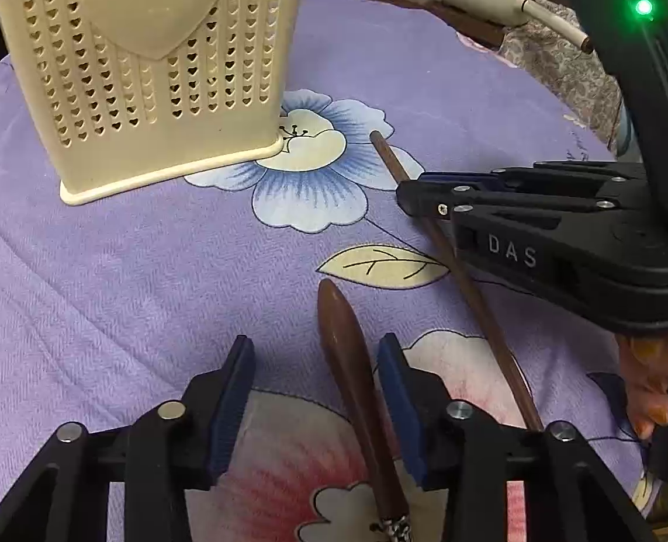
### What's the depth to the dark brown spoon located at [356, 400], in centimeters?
The depth is 12.0 centimeters.

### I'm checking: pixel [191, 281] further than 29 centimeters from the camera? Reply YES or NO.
NO

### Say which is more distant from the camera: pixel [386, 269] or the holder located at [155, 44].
My answer is pixel [386, 269].

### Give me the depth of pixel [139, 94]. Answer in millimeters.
I'd say 128 millimeters.

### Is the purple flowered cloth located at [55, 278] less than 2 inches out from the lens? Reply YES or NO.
NO

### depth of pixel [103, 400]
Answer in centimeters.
About 10.6 centimeters from the camera.

